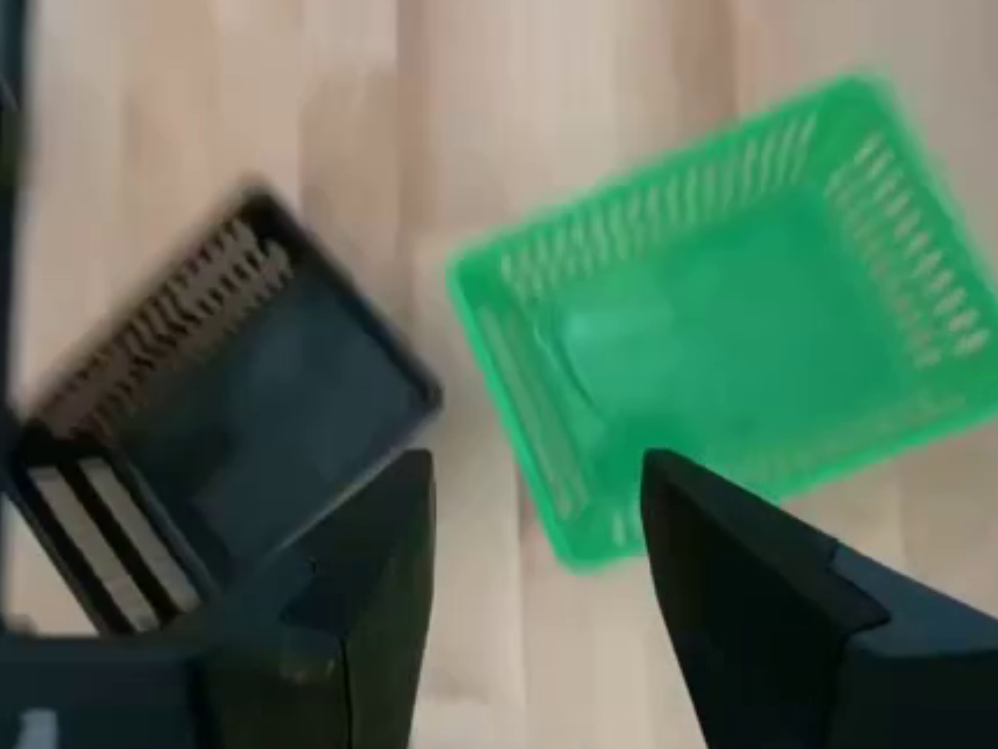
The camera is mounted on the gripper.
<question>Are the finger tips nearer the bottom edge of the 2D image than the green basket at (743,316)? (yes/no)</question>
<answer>Yes.</answer>
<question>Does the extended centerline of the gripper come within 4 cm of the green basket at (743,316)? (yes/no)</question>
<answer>No.</answer>
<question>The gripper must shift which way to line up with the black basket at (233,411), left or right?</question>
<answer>left</answer>
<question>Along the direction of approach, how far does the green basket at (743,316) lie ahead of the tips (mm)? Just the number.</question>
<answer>181</answer>
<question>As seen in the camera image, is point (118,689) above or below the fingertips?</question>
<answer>Below.</answer>
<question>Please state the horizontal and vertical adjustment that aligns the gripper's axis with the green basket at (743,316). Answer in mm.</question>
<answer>92 right; 35 down</answer>
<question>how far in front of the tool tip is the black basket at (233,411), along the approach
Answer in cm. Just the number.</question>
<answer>20.5</answer>
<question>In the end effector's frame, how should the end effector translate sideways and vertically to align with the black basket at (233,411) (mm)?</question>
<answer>118 left; 87 down</answer>
